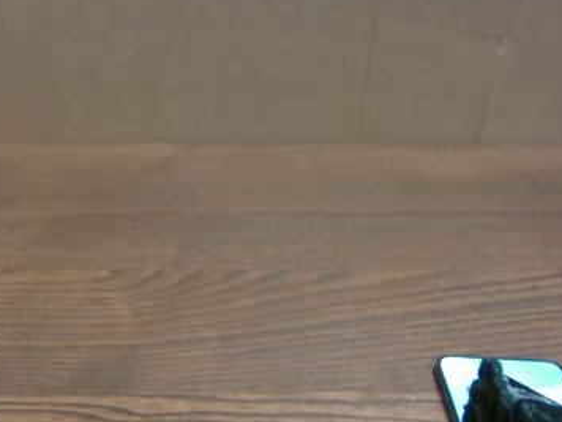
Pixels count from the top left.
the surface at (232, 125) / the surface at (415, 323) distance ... 33.6 centimeters
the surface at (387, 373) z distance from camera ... 32.0 centimeters
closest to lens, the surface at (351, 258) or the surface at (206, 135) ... the surface at (351, 258)
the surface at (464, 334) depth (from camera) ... 35.4 centimeters
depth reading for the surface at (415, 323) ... 36.2 centimeters
